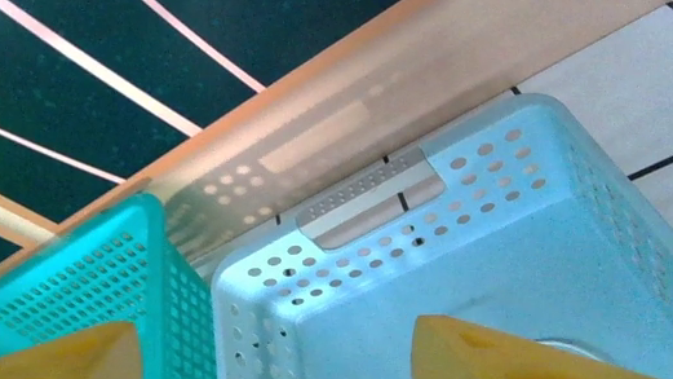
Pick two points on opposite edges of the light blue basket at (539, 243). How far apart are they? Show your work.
Real size ≈ 21.0 cm
Edge pixels: (217, 360), (660, 218)
Size in pixels = √((660 - 217)² + (360 - 218)²) = 465 px
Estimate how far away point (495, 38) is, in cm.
31.9
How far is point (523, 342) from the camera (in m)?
0.077
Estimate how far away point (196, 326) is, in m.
0.327
